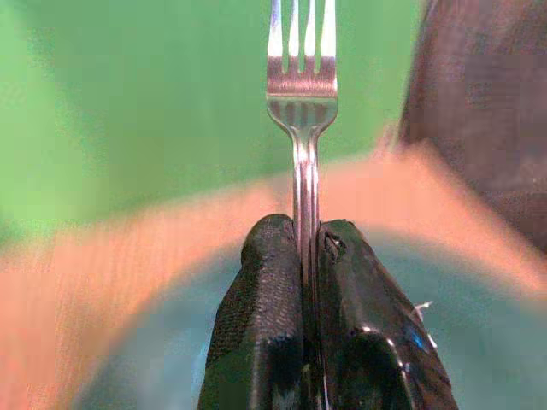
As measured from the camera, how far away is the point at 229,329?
6.1cm

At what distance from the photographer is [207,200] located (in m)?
0.25

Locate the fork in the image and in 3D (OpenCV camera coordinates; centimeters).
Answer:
(301, 94), at (0.8, -3.7, 11.9)

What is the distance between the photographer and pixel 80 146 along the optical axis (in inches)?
8.11

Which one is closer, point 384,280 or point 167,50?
point 384,280

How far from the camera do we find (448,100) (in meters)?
0.37

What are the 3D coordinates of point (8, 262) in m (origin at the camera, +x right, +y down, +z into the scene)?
(-0.176, 0.039, 0.227)

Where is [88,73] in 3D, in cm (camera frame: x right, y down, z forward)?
(-10.1, -7.0, 18.5)

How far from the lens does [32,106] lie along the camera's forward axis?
0.609 feet

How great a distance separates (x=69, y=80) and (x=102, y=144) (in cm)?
3.9

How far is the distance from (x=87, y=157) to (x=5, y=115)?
0.04 meters

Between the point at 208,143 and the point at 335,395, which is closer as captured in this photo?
the point at 335,395

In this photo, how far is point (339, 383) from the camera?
6.2cm

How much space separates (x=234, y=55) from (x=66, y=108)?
0.10 meters

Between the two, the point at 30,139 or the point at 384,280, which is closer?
the point at 384,280

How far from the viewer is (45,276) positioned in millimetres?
240

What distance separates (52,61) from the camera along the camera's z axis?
0.580 ft

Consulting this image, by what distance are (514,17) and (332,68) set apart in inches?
13.58
